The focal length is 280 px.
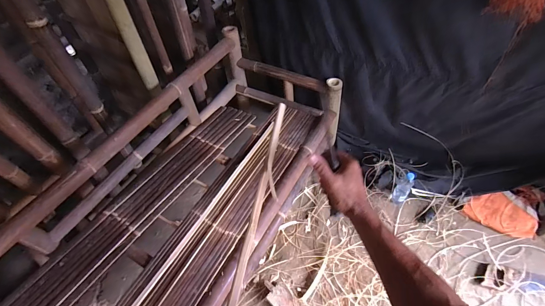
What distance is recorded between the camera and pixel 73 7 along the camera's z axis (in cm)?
141.2

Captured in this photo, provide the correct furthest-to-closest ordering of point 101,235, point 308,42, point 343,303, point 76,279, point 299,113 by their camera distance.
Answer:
point 299,113
point 308,42
point 343,303
point 101,235
point 76,279

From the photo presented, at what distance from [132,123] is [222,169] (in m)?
0.435

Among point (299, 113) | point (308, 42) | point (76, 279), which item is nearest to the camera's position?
point (76, 279)

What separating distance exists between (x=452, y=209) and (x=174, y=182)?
4.426 ft

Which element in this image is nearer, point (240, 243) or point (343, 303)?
point (240, 243)

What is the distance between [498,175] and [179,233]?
1.528 metres

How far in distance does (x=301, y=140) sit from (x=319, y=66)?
38.6 centimetres

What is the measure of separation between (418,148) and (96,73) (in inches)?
78.66

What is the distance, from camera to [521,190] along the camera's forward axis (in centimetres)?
136.9

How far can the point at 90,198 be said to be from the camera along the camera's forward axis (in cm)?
114.3

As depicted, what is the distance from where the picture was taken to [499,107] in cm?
120.9

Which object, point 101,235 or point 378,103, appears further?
point 378,103

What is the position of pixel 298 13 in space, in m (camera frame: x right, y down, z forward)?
(0.121, -0.653, 1.329)

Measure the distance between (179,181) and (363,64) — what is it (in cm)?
98.8

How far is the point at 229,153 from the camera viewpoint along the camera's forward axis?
1.414 meters

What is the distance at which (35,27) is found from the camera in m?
1.010

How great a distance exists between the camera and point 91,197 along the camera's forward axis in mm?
1147

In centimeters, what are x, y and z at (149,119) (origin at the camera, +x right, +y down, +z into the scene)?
(-53.4, -14.5, 123.7)

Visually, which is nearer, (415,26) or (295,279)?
(415,26)

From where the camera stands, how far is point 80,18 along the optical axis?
4.782ft

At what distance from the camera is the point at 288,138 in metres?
1.452

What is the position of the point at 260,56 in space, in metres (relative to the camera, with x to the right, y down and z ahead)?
(-0.071, -0.575, 1.687)
